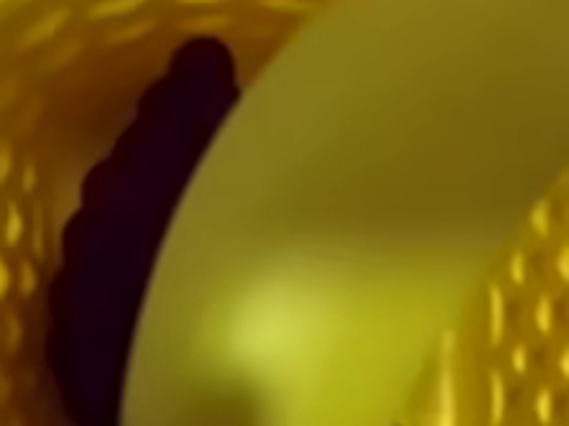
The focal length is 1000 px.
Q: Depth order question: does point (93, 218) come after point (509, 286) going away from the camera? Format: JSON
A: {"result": false}
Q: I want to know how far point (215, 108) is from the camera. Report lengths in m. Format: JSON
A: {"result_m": 0.258}
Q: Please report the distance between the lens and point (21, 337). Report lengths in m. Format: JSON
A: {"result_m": 0.228}
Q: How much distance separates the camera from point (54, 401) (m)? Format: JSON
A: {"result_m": 0.246}
